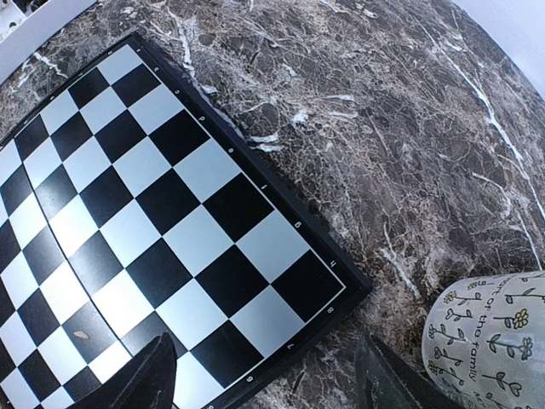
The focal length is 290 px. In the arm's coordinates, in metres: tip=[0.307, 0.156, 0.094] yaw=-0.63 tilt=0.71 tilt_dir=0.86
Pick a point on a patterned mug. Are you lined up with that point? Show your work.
Patterned mug: at (483, 351)
Spot straight below the gripper: (257, 326)
Gap right in the picture ≈ 0.114 m
Gap up in the picture ≈ -0.020 m
Picture right, in the arm's axes = (cos(yaw), sin(yaw)) = (cos(-0.63), sin(-0.63)) = (0.808, -0.589)
Picture up, in the arm's axes = (-sin(yaw), cos(yaw)) = (0.589, 0.808)
Move = gap right · picture right + gap up · picture up = 0.114 · (0.808, -0.589) + (-0.020) · (0.589, 0.808) = (0.080, -0.083) m
Goal = tip + move = (0.307, 0.156) + (0.080, -0.083) = (0.387, 0.073) m
Distance to move = √(0.080² + (-0.083)²) = 0.115 m
Lined up (within 0.02 m)? 0.115 ≥ 0.02, so no
